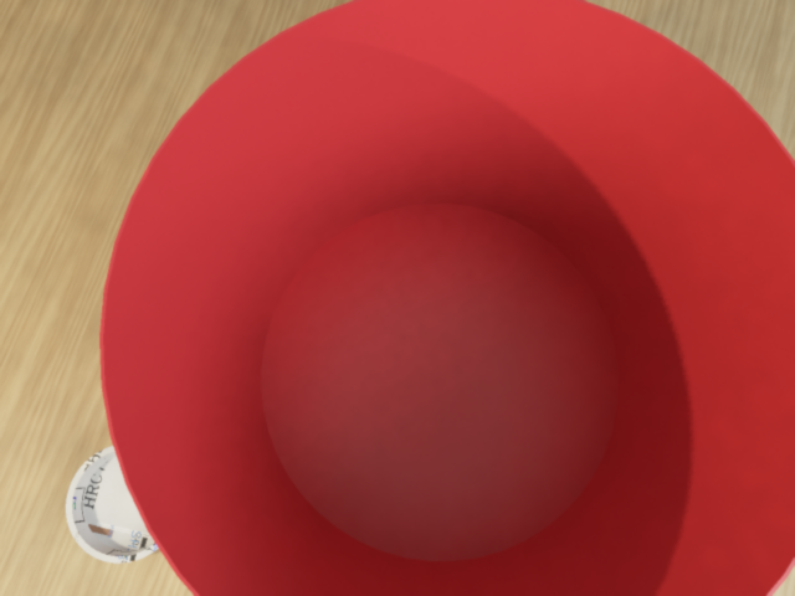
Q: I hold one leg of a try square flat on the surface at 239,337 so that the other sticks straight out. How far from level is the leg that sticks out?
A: About 7 degrees
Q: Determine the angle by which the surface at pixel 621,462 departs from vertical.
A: About 8 degrees
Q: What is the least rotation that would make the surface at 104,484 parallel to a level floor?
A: About 0 degrees
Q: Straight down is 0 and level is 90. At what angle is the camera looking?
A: About 12 degrees
